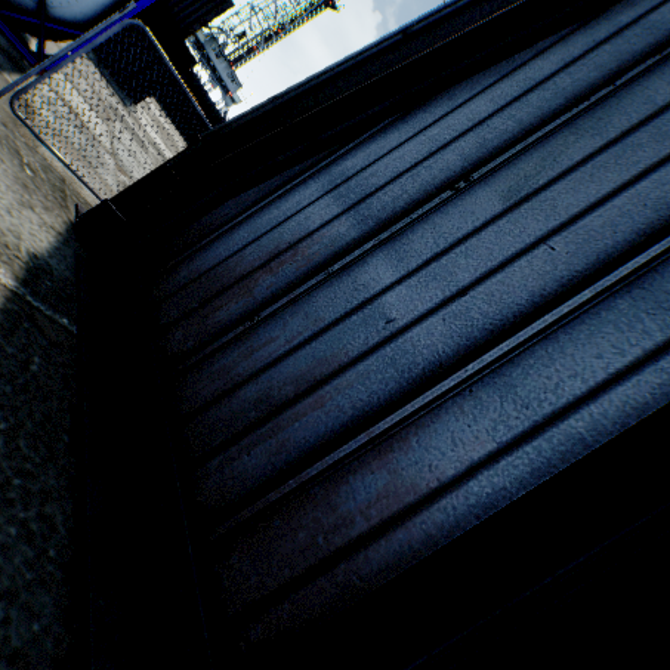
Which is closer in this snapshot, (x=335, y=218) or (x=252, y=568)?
(x=252, y=568)

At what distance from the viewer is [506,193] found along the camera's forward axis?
10.4 feet

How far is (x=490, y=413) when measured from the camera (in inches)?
93.4

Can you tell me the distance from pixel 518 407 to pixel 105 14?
10389 mm

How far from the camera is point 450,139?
372 cm

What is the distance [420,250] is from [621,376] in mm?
1429

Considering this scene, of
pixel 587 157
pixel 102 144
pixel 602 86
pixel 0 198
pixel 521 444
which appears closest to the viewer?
pixel 521 444

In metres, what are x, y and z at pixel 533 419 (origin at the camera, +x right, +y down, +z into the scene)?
(0.94, 0.40, 2.28)

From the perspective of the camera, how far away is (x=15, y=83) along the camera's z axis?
18.8 feet

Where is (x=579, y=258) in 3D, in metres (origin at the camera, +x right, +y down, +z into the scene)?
(1.37, -0.44, 2.66)

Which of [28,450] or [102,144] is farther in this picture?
[102,144]

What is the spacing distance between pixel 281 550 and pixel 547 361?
1633 millimetres

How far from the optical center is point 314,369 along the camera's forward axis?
2962 millimetres

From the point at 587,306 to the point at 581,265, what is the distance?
0.29 meters

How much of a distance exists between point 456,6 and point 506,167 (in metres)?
2.02

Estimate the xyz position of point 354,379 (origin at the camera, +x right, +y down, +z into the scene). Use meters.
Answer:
(0.11, 0.26, 2.80)

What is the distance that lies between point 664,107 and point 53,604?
4391mm

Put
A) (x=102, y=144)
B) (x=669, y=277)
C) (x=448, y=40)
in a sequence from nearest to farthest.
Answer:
1. (x=669, y=277)
2. (x=448, y=40)
3. (x=102, y=144)

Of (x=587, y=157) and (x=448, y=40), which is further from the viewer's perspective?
(x=448, y=40)

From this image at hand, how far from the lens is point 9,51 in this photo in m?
7.75

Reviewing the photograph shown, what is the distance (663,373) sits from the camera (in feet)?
7.10

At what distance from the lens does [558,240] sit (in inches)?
110

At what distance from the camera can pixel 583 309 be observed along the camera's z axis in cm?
248
